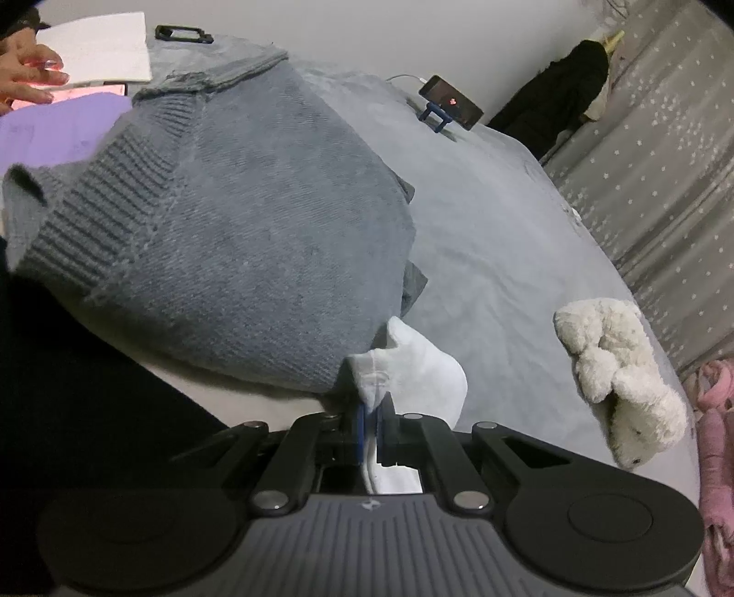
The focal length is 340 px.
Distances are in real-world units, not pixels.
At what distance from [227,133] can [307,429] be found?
102mm

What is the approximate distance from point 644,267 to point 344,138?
237.3 centimetres

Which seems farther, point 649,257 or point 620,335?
point 649,257

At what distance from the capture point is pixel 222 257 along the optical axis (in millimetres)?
94

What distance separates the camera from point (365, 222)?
0.166 m

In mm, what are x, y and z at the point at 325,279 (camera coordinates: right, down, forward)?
(-17, -14, 131)

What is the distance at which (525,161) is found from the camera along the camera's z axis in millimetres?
1171

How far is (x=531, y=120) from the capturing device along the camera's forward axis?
1.869 m

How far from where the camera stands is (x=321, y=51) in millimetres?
1089

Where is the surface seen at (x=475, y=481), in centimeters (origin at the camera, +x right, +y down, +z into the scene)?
(2.3, 3.6, 6.5)

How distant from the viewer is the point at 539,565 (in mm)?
38

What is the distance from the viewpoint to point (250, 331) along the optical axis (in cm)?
10.3

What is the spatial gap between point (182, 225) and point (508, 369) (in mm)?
304

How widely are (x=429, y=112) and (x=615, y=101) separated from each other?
78.37 inches

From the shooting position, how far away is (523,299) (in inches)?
16.37

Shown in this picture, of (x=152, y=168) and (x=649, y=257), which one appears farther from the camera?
(x=649, y=257)

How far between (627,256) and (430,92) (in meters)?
1.904

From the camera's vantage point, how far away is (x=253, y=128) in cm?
11.0

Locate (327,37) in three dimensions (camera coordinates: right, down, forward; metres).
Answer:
(-0.173, -1.135, 1.035)

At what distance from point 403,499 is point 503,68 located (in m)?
2.305

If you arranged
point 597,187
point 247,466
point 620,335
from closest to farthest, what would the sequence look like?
point 247,466 → point 620,335 → point 597,187

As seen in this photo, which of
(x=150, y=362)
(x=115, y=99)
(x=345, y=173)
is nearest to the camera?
(x=150, y=362)

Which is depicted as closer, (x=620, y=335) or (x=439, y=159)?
(x=620, y=335)
